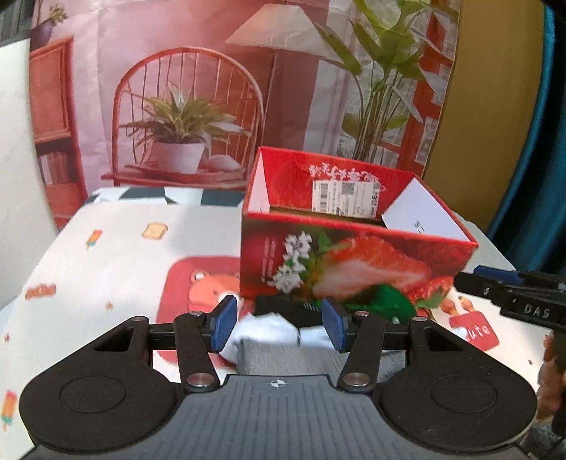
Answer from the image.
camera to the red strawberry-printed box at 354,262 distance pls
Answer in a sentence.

The camera is separated from the red strawberry-printed box at 354,262 by 11.2 in.

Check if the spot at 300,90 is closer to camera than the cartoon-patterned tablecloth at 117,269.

no

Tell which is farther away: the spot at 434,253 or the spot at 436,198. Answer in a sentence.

For the spot at 434,253 versus the spot at 436,198, the deeper object is the spot at 436,198.

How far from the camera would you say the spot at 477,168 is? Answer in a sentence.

The estimated depth of the spot at 477,168 from the camera is 24.0 in.

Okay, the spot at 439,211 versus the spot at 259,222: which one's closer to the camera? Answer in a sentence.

Comparing how far the spot at 439,211 and the spot at 259,222 are from the camera, the nearer is the spot at 259,222.

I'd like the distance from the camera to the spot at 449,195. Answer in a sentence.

The distance between the lens and the spot at 449,195 is 27.4 in.

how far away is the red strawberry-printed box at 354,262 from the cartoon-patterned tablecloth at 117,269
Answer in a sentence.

The distance of the cartoon-patterned tablecloth at 117,269 from the red strawberry-printed box at 354,262 is about 12.8 in.

